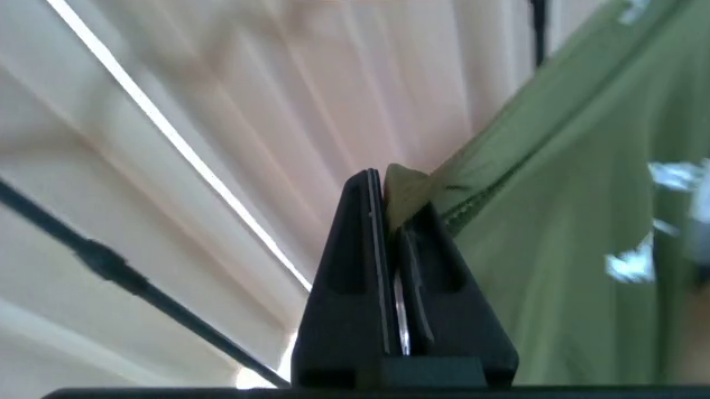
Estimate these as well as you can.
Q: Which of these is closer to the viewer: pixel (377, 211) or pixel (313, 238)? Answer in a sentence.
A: In the comparison between pixel (377, 211) and pixel (313, 238), the closer to the camera is pixel (377, 211).
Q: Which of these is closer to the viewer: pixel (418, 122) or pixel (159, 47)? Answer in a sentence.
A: In the comparison between pixel (418, 122) and pixel (159, 47), the closer to the camera is pixel (159, 47).
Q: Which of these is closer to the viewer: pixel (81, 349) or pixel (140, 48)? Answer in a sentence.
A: In the comparison between pixel (81, 349) and pixel (140, 48), the closer to the camera is pixel (140, 48).
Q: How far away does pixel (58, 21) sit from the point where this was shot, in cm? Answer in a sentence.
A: The camera's distance to pixel (58, 21) comes out to 47.0 cm.
